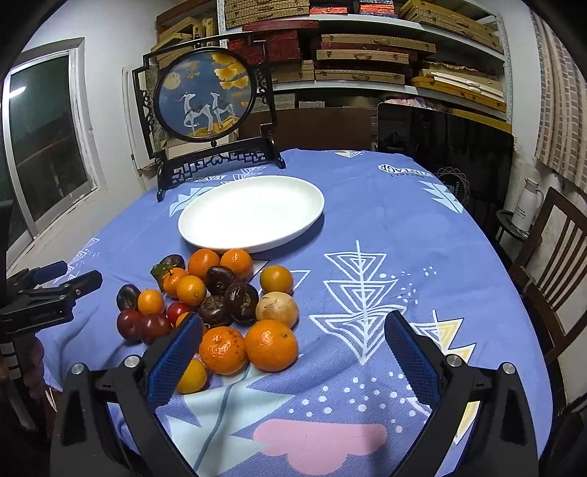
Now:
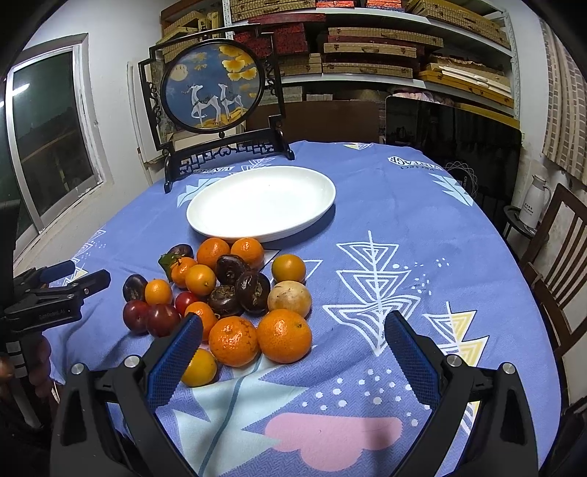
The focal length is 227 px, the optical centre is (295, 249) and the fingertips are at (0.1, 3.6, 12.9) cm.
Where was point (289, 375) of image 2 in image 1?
[276, 383]
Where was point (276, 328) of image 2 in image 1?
[263, 338]
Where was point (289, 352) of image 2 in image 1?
[275, 362]
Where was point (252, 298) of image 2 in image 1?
[240, 309]
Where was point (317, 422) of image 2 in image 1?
[303, 428]
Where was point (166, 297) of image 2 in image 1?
[158, 306]
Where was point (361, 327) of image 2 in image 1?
[346, 336]
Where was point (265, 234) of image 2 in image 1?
[254, 245]
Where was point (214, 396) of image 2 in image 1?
[205, 403]
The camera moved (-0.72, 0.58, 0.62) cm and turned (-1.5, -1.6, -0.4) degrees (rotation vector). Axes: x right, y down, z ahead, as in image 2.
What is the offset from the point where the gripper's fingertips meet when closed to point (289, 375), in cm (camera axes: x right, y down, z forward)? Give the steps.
In image 1: (276, 383)
Lens distortion: too large to triangulate
Depth by eye ~ 15.9 cm
Right of the camera ~ -0.4 cm
Down from the camera ~ 9.9 cm
Offset = (right, down, depth) - fingertips = (-0.4, 9.9, 15.9) - (0.1, 3.6, 12.9) = (-0.5, 6.3, 3.0) cm
If I closed now, would that point be between the fingertips? no
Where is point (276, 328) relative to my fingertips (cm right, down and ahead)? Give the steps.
In image 1: (263, 338)
Lens distortion: small
Corrected for the turn = (263, 338) rotated by (1.5, 1.6, 0.4) degrees = (269, 331)
Parallax in x = 269 - 276 = -7 px, too small to triangulate
Depth by eye ~ 16.8 cm
Right of the camera ~ -1.4 cm
Down from the camera ~ 6.1 cm
Offset = (right, down, depth) - fingertips = (-1.4, 6.1, 16.8) - (0.1, 3.6, 12.9) = (-1.5, 2.5, 3.9) cm
If I closed now, would that point be between the fingertips? no
